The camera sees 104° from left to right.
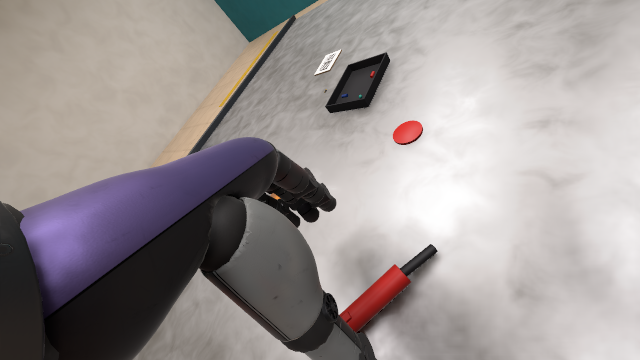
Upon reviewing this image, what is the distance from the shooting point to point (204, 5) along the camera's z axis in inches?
226.61

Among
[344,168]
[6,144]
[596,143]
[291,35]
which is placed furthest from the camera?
[6,144]

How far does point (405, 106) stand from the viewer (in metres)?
0.51

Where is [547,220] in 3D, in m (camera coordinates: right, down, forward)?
(0.247, 0.044, 0.273)

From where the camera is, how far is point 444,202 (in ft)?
1.15

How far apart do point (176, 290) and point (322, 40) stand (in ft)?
3.60

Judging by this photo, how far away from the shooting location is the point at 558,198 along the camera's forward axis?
0.912ft

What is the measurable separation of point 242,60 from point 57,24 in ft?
9.99

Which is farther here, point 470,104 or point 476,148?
point 470,104

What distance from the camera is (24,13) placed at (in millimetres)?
3884

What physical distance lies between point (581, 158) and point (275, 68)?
1.13 m

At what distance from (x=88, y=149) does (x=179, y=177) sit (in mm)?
6008

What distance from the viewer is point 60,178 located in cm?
426.4

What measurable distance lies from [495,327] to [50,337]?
0.32 meters

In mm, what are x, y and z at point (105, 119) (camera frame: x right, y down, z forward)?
(-3955, -1116, 4636)

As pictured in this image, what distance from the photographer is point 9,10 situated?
3779 mm

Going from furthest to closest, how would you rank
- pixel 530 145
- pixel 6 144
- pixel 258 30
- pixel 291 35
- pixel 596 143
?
pixel 258 30
pixel 6 144
pixel 291 35
pixel 530 145
pixel 596 143

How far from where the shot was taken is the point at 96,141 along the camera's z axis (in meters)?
4.56

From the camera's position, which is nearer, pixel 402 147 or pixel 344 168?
pixel 402 147

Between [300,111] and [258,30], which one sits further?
[258,30]

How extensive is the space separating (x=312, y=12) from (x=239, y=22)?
5.97 m

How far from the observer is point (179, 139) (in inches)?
198.64

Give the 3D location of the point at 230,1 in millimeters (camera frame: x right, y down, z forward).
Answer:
(-2042, -4073, 5736)
